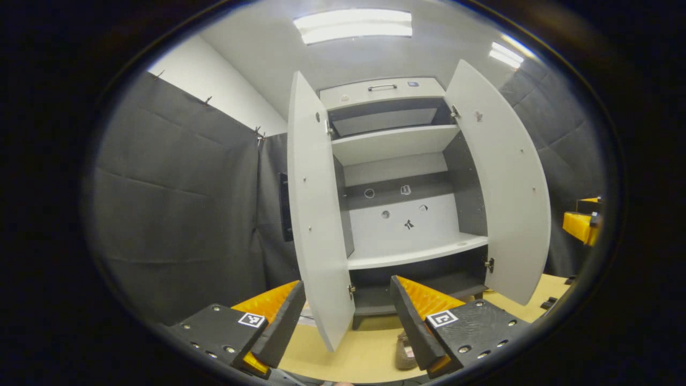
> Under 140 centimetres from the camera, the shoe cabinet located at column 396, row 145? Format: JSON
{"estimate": true}
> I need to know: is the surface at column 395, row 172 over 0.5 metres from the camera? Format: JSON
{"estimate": true}
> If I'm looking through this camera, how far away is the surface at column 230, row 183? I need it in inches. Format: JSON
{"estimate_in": 39.9}
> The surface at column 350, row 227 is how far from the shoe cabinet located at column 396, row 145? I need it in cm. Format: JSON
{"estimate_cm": 45.5}
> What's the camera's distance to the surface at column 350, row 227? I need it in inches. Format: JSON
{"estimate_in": 30.2}
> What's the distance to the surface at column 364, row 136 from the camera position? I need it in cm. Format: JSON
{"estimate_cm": 59.5}
